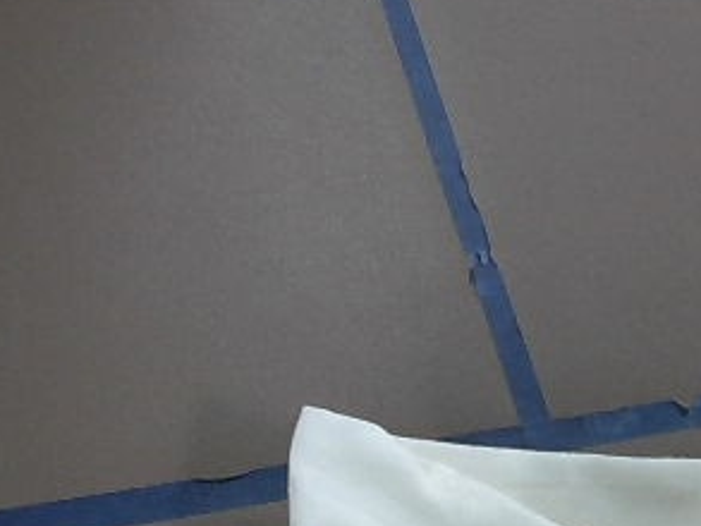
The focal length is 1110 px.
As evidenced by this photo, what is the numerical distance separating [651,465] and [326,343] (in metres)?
0.101

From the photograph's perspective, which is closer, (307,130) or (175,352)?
(175,352)

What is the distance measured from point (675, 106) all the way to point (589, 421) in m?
0.131

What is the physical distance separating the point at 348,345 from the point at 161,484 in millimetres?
69

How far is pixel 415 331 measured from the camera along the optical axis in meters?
0.332

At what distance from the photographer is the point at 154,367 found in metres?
0.307

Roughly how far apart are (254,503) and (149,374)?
0.046 meters

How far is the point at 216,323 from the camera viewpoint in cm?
31.7

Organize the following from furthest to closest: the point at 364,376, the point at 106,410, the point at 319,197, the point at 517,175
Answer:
the point at 517,175
the point at 319,197
the point at 364,376
the point at 106,410

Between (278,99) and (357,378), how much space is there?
0.097 metres

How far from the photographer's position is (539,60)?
0.395 metres

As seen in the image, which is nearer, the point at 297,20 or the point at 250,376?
the point at 250,376

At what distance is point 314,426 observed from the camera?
0.294m

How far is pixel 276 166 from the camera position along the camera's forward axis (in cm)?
34.7

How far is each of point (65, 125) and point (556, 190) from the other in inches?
6.18

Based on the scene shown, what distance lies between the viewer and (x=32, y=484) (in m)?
0.283

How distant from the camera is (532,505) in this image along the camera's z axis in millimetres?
306

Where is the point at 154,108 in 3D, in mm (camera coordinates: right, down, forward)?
(-61, -47, 347)

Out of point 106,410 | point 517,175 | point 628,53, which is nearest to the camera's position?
point 106,410

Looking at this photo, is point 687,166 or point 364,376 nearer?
point 364,376

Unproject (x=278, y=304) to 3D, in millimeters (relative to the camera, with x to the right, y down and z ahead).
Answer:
(-21, 12, 325)

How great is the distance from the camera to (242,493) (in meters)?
0.295

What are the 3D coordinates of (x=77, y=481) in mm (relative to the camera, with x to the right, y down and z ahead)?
(-71, 57, 287)
